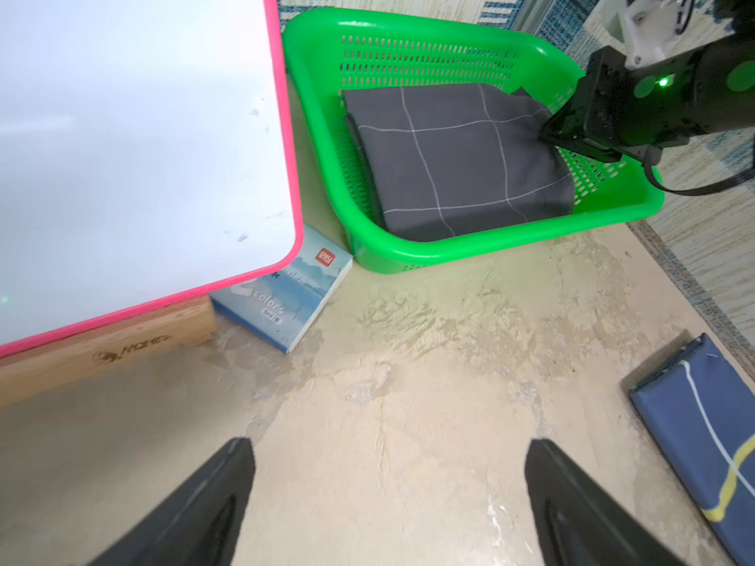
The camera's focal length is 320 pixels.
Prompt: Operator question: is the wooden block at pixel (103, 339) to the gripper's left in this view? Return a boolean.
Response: true

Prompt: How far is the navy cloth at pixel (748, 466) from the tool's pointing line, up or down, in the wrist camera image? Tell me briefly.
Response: Around 8.7 inches down, I think.

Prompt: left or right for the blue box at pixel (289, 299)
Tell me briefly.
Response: Pretty sure it's left.

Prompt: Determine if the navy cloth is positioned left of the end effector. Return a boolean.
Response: false

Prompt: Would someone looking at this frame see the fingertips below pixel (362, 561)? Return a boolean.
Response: False.

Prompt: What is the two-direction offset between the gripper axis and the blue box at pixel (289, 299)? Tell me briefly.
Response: You'd move 3.2 inches left and 1.6 inches down.

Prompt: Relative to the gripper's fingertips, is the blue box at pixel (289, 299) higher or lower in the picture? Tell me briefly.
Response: In the picture, the blue box at pixel (289, 299) appears higher than the gripper's fingertips.

